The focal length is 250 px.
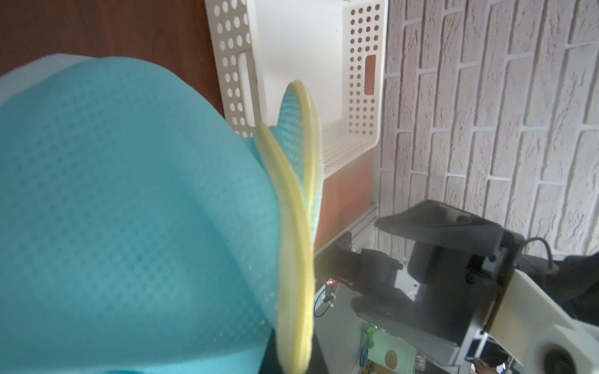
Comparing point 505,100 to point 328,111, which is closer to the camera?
point 328,111

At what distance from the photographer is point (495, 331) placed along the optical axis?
7.21 inches

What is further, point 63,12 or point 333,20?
point 333,20

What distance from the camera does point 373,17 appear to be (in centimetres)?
45.8

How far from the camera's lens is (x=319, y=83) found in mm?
459

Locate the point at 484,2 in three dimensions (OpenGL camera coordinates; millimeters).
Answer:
(419, 393, -568)

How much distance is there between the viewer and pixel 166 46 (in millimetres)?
245

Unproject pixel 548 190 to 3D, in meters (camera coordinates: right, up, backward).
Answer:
(0.570, -0.007, -0.579)

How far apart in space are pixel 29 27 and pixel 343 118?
0.475 m

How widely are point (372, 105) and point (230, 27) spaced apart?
34.3 centimetres

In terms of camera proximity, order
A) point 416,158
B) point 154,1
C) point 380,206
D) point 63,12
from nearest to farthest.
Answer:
point 63,12, point 154,1, point 416,158, point 380,206

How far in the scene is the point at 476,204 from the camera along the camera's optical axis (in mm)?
671

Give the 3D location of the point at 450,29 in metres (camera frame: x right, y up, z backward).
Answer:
(0.371, 0.364, -0.614)

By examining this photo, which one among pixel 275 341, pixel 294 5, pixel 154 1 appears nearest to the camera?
pixel 275 341

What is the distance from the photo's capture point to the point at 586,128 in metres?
0.525

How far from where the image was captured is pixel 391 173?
2.577 feet

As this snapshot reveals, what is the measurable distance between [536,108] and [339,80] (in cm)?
44.8

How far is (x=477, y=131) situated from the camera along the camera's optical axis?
0.629 m

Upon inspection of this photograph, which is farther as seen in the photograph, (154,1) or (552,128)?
(552,128)

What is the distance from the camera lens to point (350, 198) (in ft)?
2.135

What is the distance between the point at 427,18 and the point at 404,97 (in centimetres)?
18.2

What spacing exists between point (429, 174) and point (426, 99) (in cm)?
19.6

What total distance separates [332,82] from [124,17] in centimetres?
36.2
